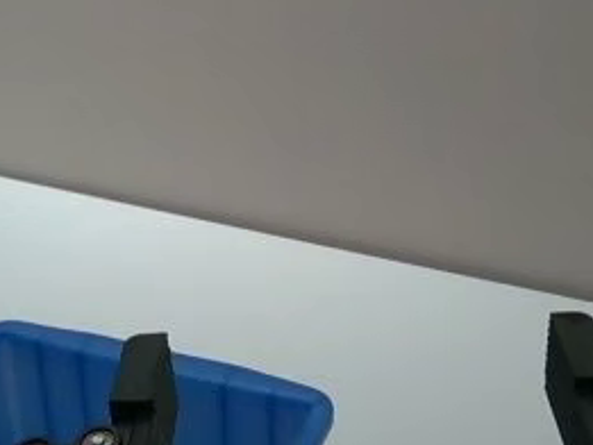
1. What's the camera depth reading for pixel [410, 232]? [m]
approximately 0.626m
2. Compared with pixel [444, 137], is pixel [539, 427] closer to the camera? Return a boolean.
true
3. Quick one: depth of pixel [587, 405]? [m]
approximately 0.151m
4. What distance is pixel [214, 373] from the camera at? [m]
approximately 0.417m
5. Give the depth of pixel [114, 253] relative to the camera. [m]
approximately 0.642m
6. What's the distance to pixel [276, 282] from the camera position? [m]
approximately 0.609m
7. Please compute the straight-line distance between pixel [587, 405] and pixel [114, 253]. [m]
approximately 0.522m
